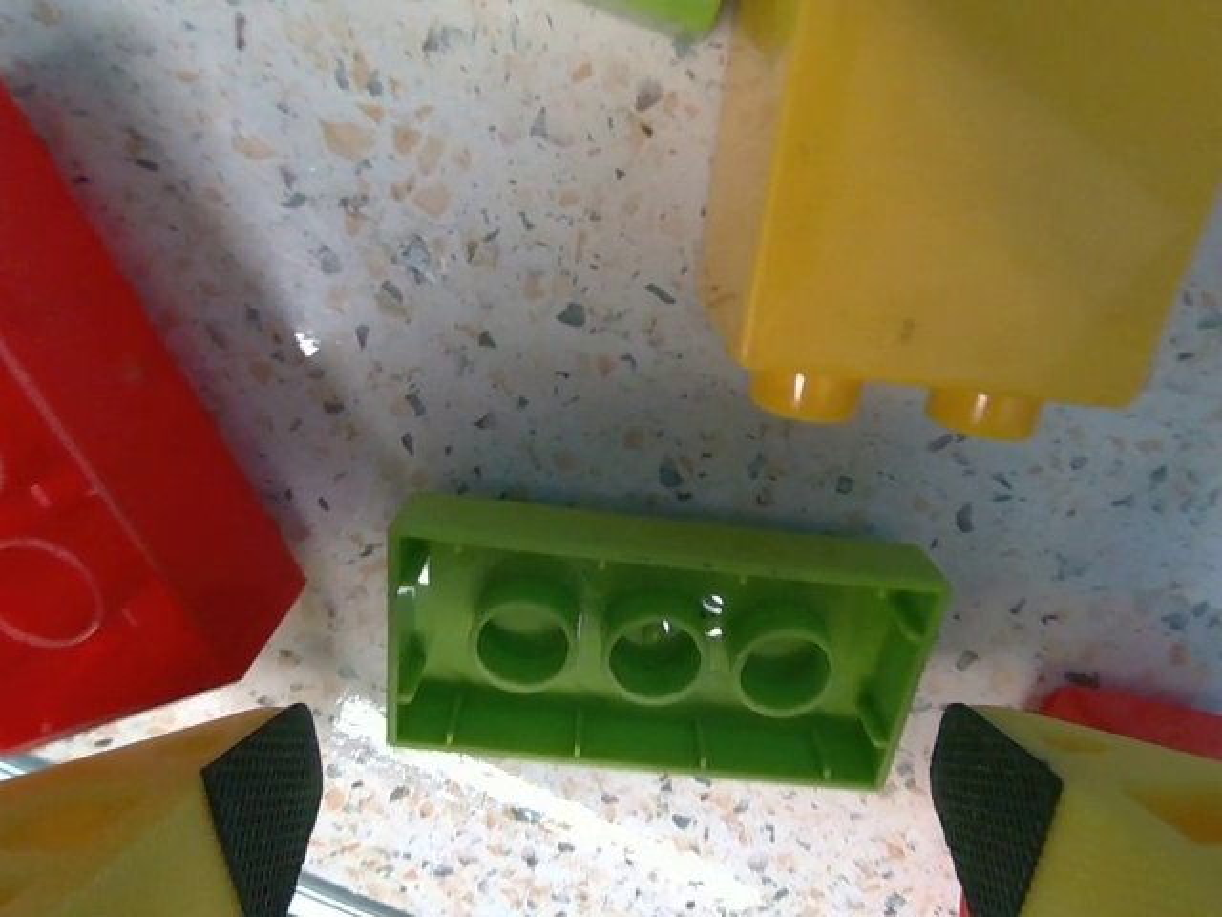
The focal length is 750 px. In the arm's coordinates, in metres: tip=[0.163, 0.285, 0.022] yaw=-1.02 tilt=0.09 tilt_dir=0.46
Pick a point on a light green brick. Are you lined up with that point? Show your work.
Light green brick: at (659, 660)
Spot straight below the gripper: (624, 737)
Offset right in the image ≈ 0.004 m
Offset up in the image ≈ 0.009 m
Image right, in the arm's axes = (cos(yaw), sin(yaw)) = (cos(-1.02), sin(-1.02)) = (0.523, -0.852)
Image up, in the arm's axes = (-sin(yaw), cos(yaw)) = (0.852, 0.523)
Move = offset right * image right + offset up * image up = 0.004 * (0.523, -0.852) + 0.009 * (0.852, 0.523) = (0.010, 0.001) m
New position = tip + move = (0.163, 0.285) + (0.010, 0.001) = (0.173, 0.286) m
Distance to move = sqrt(0.010^2 + 0.001^2) = 0.010 m
Lined up (within 0.02 m)? 0.010 < 0.02, so yes
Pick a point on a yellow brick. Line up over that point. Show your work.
Yellow brick: at (955, 191)
Spot straight below the gripper: (624, 737)
Offset right in the image ≈ 0.023 m
Offset up in the image ≈ 0.064 m
Image right, in the arm's axes = (cos(yaw), sin(yaw)) = (cos(-1.02), sin(-1.02)) = (0.523, -0.852)
Image up, in the arm's axes = (-sin(yaw), cos(yaw)) = (0.852, 0.523)
Move = offset right * image right + offset up * image up = 0.023 * (0.523, -0.852) + 0.064 * (0.852, 0.523) = (0.067, 0.014) m
New position = tip + move = (0.163, 0.285) + (0.067, 0.014) = (0.230, 0.299) m
Distance to move = sqrt(0.067^2 + 0.014^2) = 0.068 m
Lined up before the move (within 0.02 m)? 0.068 >= 0.02, so no
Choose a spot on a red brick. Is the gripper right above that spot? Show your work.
Red brick: at (96, 535)
Spot straight below the gripper: (624, 737)
Offset right in the image ≈ -0.052 m
Offset up in the image ≈ 0.034 m
Image right, in the arm's axes = (cos(yaw), sin(yaw)) = (cos(-1.02), sin(-1.02)) = (0.523, -0.852)
Image up, in the arm's axes = (-sin(yaw), cos(yaw)) = (0.852, 0.523)
Move = offset right * image right + offset up * image up = -0.052 * (0.523, -0.852) + 0.034 * (0.852, 0.523) = (0.002, 0.062) m
New position = tip + move = (0.163, 0.285) + (0.002, 0.062) = (0.165, 0.347) m
Distance to move = sqrt(0.002^2 + 0.062^2) = 0.062 m
Lined up (within 0.02 m)? 0.062 >= 0.02, so no
